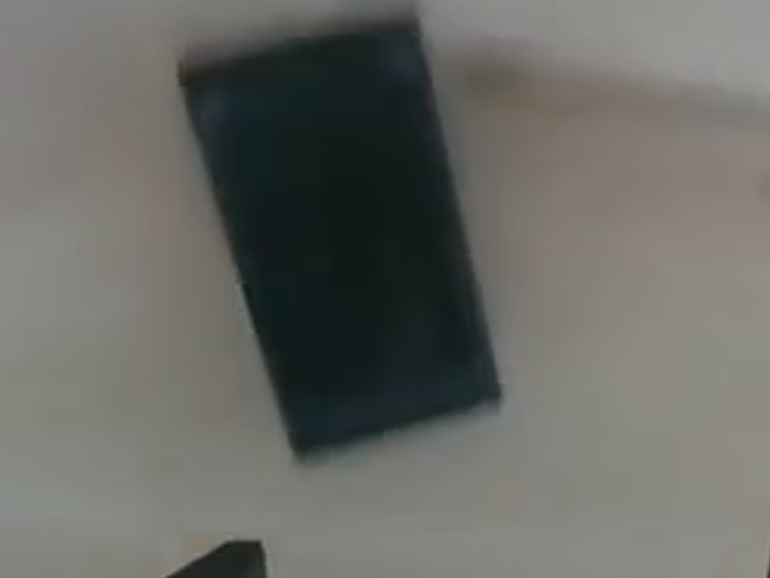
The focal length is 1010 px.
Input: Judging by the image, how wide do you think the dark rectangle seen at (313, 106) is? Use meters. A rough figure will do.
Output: 0.03 m
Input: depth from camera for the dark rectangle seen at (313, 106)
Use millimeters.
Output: 139 mm
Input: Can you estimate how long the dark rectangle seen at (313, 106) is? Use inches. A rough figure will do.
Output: 2 in
